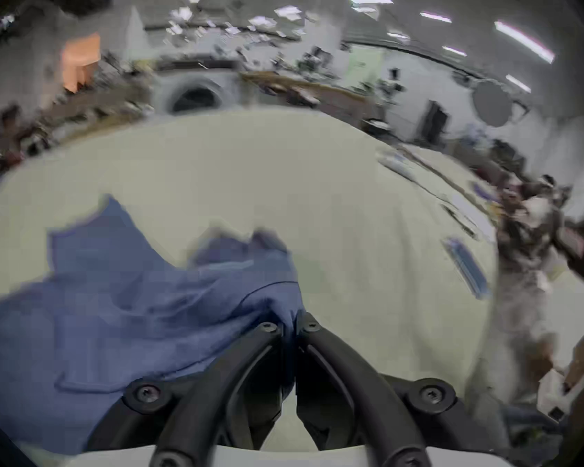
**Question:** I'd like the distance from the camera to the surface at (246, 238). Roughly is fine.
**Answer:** 25 centimetres from the camera.

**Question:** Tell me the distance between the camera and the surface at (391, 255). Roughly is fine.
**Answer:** About 29 centimetres.

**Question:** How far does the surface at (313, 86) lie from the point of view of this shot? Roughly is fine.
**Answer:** Roughly 139 centimetres.

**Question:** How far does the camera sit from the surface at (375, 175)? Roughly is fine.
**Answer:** About 50 centimetres from the camera.

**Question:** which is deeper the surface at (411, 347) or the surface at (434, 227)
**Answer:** The surface at (434, 227) sits farther back.

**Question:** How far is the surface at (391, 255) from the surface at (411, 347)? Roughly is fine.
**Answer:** That's roughly 15 centimetres.

